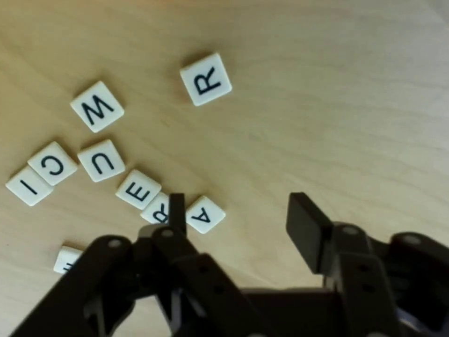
I need the width of the letter tile.
0.019m

Can you estimate how far the letter tile located at (101, 160) is from the tile located at (205, 214)?
A: 0.023m
B: 0.014m
C: 0.065m
D: 0.039m
C: 0.065m

Is the tile more than 0.0088m in width?
A: No
B: Yes
B: Yes

